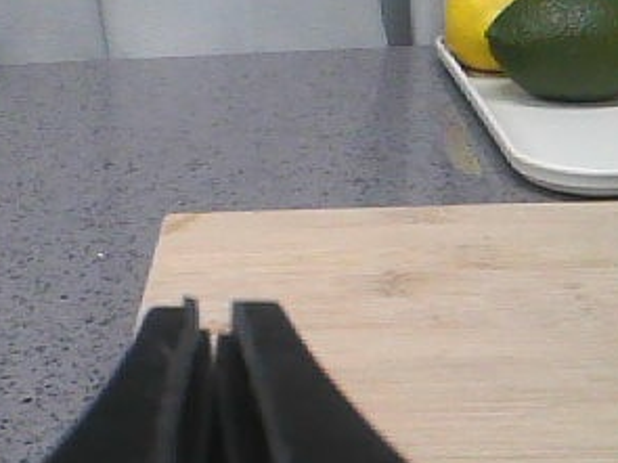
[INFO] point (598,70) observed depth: 0.524 m
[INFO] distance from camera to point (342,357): 0.295 m
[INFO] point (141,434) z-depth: 0.089 m
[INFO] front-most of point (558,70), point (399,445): point (399,445)
